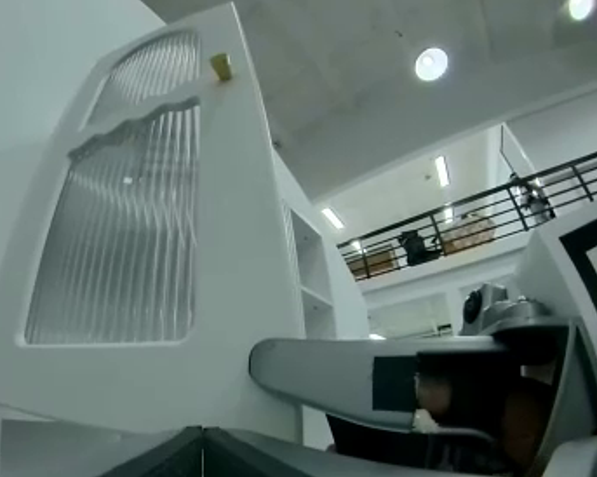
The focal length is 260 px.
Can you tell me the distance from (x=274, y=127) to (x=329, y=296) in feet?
16.017

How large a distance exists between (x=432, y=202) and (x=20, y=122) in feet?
20.060

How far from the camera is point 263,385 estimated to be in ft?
0.383

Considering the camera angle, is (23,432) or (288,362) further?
(23,432)

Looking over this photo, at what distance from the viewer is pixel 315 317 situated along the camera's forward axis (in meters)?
1.023

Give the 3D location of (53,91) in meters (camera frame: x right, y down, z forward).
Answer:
(-0.621, -0.469, 0.505)

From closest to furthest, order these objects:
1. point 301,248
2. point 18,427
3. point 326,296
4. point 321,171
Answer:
point 18,427 → point 326,296 → point 301,248 → point 321,171

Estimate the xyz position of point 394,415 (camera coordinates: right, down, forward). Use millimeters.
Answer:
(37, 57, 81)

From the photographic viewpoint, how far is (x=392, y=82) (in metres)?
5.037

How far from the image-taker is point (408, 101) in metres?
5.036

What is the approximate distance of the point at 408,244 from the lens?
500.4cm

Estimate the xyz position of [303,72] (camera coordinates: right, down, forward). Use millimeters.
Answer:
(244, -2918, 4613)

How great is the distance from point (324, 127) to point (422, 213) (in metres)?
2.473

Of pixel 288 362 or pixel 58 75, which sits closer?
pixel 288 362

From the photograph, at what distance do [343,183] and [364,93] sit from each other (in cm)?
177.4

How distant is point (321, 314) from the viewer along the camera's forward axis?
102.2 centimetres

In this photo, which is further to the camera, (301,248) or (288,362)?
(301,248)

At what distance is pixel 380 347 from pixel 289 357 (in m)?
0.037

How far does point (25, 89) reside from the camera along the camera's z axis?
16.77 inches

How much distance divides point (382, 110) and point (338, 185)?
163.3 cm

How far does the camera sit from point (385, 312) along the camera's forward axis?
4.249 metres

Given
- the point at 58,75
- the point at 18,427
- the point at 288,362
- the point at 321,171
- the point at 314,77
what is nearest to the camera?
the point at 288,362

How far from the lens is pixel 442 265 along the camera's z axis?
4038mm
